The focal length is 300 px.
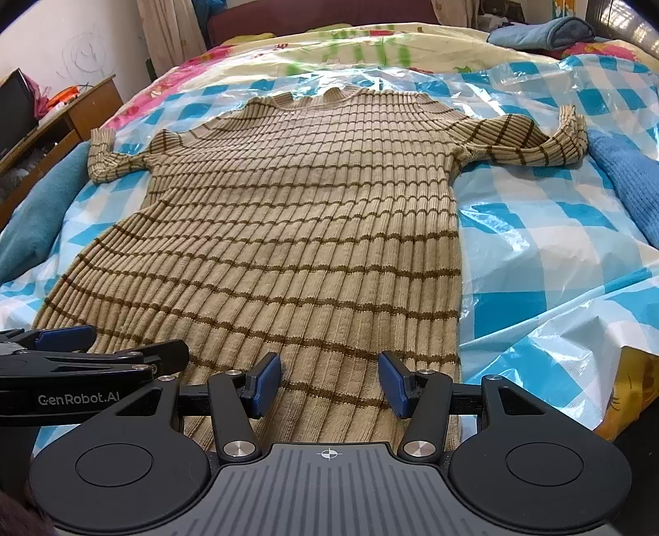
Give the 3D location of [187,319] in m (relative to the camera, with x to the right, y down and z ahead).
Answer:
(-0.096, 0.024, 0.191)

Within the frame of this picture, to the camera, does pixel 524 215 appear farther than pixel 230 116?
No

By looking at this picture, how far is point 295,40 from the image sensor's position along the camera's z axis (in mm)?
902

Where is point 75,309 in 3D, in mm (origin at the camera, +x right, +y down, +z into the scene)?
(-227, 24, 203)

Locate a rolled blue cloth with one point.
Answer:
(547, 29)

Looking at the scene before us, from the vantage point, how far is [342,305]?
0.604 feet

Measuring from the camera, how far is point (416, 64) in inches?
20.42

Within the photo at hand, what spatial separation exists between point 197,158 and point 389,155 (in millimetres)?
246

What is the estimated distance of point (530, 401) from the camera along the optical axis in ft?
0.220

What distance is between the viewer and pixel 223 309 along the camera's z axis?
0.197 m

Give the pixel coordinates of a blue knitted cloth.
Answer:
[635, 181]

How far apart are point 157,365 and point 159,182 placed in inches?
11.45

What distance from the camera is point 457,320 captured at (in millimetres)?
174

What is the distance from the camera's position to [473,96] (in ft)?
1.291

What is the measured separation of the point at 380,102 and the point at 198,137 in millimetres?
280

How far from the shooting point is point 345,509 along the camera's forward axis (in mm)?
41

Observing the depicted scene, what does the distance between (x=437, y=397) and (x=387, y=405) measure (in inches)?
2.96

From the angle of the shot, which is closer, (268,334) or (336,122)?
(268,334)

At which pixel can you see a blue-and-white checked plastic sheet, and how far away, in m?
[547,230], 0.191 m

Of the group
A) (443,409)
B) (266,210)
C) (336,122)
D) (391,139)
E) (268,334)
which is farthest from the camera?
(336,122)
